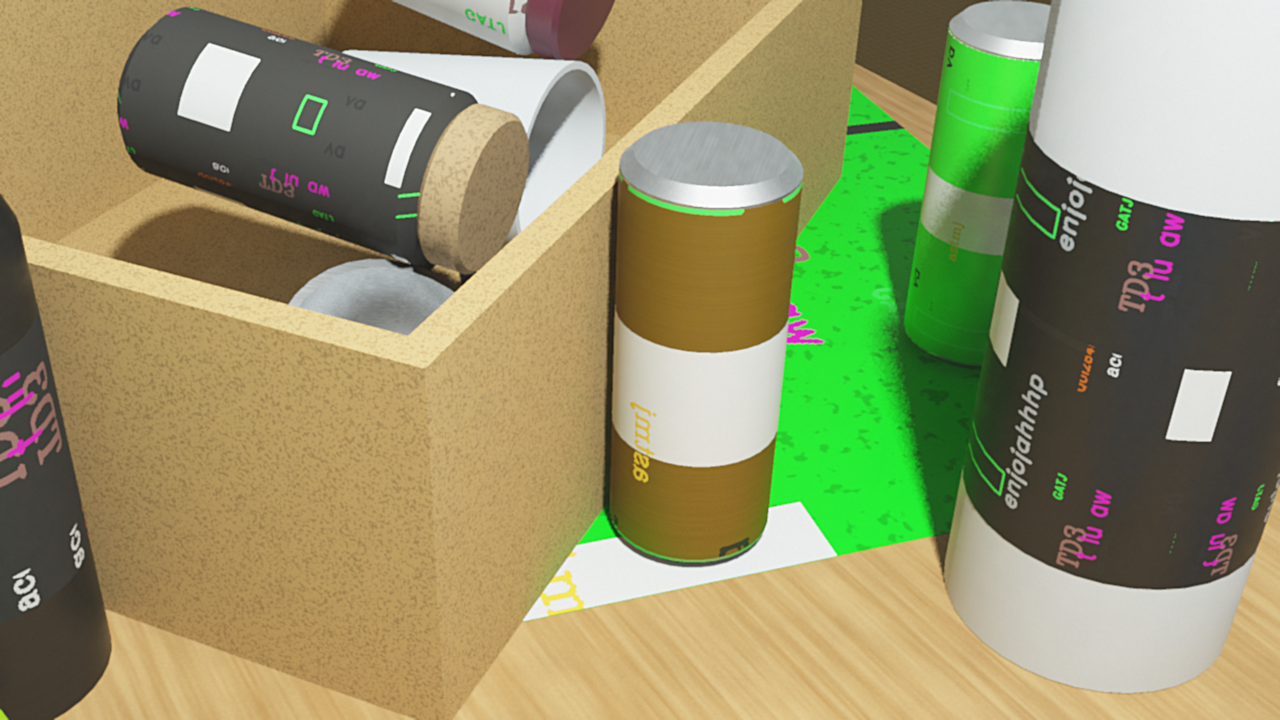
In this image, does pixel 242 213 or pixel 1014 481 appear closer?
pixel 1014 481

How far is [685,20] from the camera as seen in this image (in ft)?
2.286

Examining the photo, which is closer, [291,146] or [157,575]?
[157,575]

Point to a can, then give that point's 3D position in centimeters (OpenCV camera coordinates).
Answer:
(700,336), at (1.7, -0.7, 41.5)

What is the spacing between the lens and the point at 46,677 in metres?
0.395

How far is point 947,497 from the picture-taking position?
50.0 centimetres

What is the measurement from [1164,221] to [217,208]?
448 millimetres

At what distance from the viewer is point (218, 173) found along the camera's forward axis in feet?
1.593

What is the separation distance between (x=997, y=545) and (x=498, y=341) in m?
0.160

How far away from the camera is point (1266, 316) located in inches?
14.00

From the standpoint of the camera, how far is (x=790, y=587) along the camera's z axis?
459 mm

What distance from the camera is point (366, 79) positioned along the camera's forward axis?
0.474 m

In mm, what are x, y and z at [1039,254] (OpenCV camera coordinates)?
(104, -28, 378)

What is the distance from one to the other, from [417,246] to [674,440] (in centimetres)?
11.2

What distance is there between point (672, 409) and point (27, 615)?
18.6cm

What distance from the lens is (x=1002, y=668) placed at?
1.415 ft

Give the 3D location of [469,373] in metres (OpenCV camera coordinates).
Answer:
(-0.043, 0.003, 0.363)

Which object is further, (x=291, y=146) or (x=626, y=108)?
(x=626, y=108)
